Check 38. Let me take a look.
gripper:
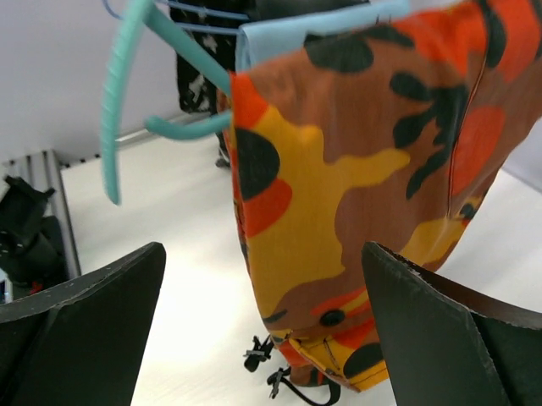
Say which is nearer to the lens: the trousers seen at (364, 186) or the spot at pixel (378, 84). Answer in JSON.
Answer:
{"estimate": "spot at pixel (378, 84)"}
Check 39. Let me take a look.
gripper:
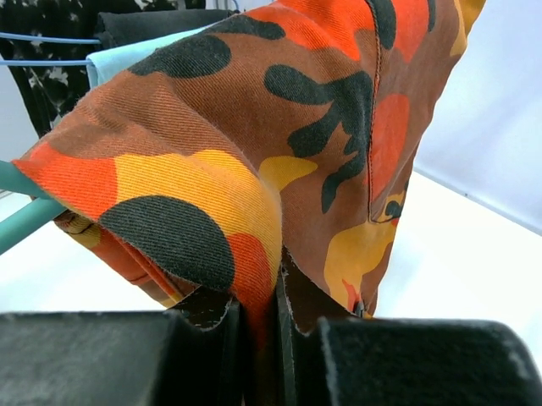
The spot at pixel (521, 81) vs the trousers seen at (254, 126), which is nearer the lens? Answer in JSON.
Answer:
{"estimate": "trousers seen at (254, 126)"}
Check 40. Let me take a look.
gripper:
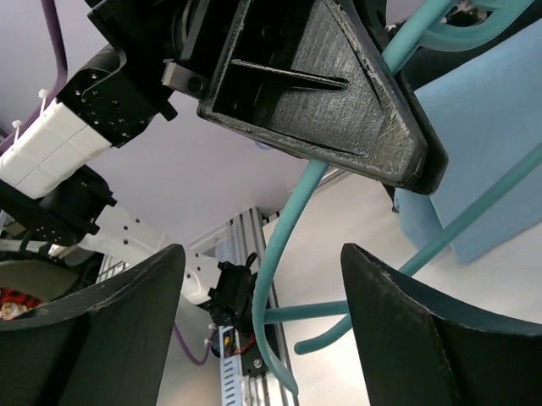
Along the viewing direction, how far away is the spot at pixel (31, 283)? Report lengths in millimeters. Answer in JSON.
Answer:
{"estimate_mm": 1708}
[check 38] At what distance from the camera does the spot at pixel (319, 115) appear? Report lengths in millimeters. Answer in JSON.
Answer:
{"estimate_mm": 149}
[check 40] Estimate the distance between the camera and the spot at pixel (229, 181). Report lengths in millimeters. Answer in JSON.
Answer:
{"estimate_mm": 793}
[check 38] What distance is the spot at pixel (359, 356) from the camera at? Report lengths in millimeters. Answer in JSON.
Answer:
{"estimate_mm": 280}
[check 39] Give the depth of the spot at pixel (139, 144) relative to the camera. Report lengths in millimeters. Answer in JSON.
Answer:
{"estimate_mm": 92}
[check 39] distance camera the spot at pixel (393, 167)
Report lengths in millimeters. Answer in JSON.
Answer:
{"estimate_mm": 212}
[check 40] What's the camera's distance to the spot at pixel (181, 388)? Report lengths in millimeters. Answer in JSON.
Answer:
{"estimate_mm": 614}
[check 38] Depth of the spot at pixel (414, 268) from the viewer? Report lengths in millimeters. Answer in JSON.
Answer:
{"estimate_mm": 113}
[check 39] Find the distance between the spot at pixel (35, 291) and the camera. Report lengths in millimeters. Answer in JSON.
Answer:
{"estimate_mm": 440}
